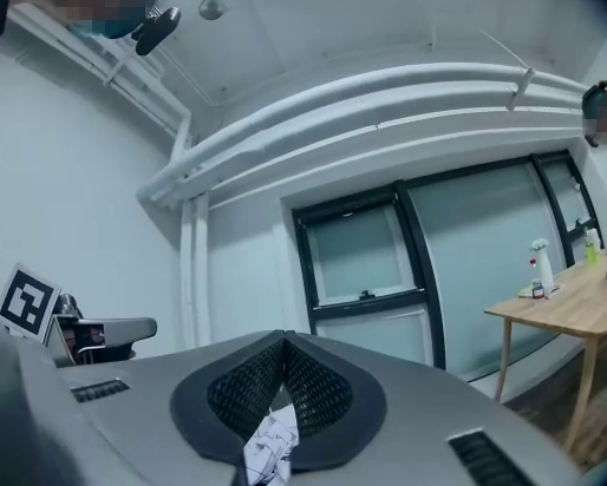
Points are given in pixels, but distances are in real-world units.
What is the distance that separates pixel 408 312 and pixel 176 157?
2.034 meters

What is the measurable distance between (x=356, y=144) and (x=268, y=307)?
4.196 feet

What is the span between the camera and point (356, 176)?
3.823ft

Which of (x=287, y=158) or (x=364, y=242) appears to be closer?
(x=287, y=158)

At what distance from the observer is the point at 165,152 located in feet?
4.651

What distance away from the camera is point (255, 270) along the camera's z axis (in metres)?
1.223

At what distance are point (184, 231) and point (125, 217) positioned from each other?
19.68 inches

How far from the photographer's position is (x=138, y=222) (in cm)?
108.9

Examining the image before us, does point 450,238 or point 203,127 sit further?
point 203,127

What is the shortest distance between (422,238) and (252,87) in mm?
2064

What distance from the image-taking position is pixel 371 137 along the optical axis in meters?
1.099

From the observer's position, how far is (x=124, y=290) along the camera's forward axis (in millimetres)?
882

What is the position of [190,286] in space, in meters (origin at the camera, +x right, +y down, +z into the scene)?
(-0.802, 0.316, 1.115)

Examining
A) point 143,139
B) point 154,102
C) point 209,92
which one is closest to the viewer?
point 154,102

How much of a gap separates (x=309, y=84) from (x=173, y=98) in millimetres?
1222

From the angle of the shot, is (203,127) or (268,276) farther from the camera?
(203,127)

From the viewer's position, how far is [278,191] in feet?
4.261

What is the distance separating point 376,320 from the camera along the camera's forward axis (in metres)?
1.235

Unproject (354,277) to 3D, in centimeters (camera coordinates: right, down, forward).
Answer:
(40.0, 27.0, 135.9)

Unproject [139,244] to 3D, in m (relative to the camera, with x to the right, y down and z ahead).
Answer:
(-1.279, 0.020, 1.075)

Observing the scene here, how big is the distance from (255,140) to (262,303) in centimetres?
108.3

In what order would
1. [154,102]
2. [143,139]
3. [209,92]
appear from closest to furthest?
[154,102], [143,139], [209,92]

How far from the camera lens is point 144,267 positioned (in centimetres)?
107.8
